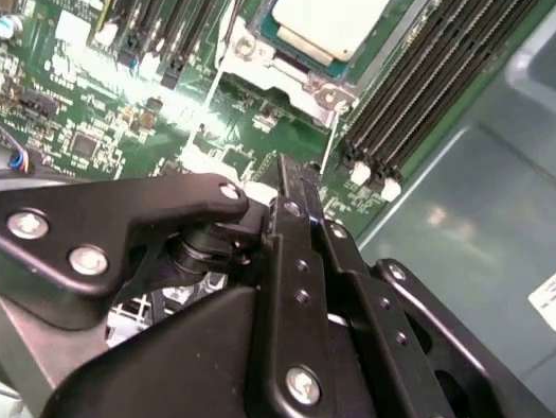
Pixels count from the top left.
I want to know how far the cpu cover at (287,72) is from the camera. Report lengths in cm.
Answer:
19.5 cm, roughly.
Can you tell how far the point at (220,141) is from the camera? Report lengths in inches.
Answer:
Looks like 8.6 in.
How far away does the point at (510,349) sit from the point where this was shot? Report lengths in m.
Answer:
Depth: 0.148 m.
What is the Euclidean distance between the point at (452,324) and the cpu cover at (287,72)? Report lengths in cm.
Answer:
About 13.3 cm apart.
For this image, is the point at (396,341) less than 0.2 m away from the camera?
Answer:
yes
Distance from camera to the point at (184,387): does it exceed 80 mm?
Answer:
no
